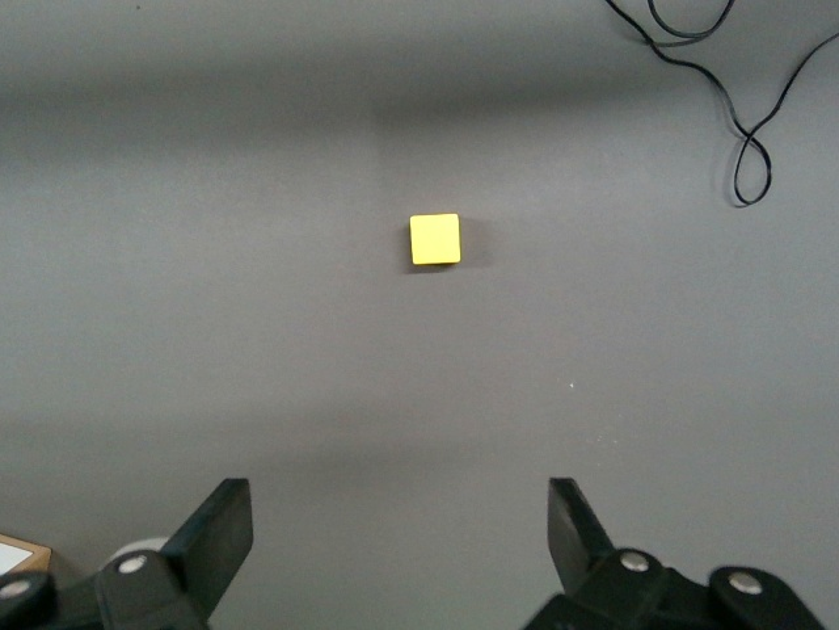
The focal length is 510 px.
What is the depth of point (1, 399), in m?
0.64
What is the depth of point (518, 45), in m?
0.55
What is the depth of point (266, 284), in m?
0.60
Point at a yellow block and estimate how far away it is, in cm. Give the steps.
Position in the image: (435, 232)
Opposite edges: (434, 216), (436, 263)
Apparent size = sqrt((436 - 434)**2 + (263 - 216)**2) = 47 px
Real size ~ 4.9 cm
Depth = focal length * real size / apparent size = 510 * 4.9 / 47 = 53.2 cm
